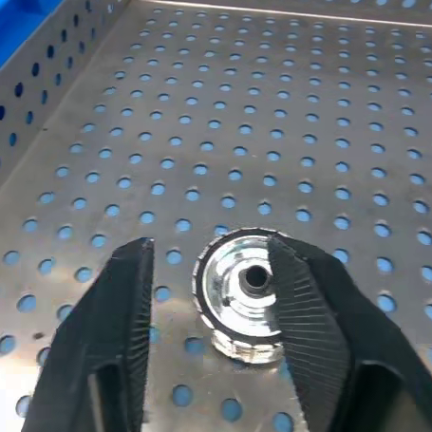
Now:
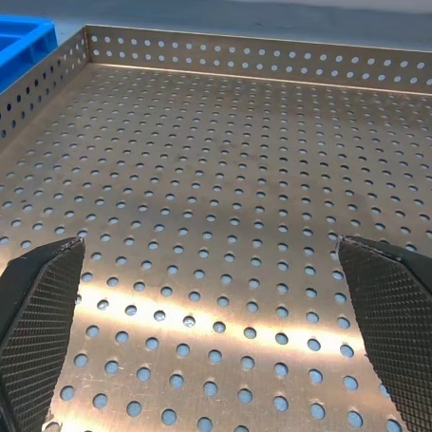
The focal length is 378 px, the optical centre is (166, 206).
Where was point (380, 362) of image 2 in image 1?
on the gripper
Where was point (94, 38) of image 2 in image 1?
out of view
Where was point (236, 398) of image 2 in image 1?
out of view
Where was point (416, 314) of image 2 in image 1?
on the gripper
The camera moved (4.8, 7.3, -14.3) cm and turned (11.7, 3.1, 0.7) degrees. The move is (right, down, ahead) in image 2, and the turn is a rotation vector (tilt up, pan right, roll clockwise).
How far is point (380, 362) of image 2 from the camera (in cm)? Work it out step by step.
In image 1: it moves with the camera, so can't triangulate
Depth by eye ≈ 8.3 cm
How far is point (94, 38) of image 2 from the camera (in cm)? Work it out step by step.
In image 1: out of view, so can't triangulate
Depth by eye ≈ 44.3 cm
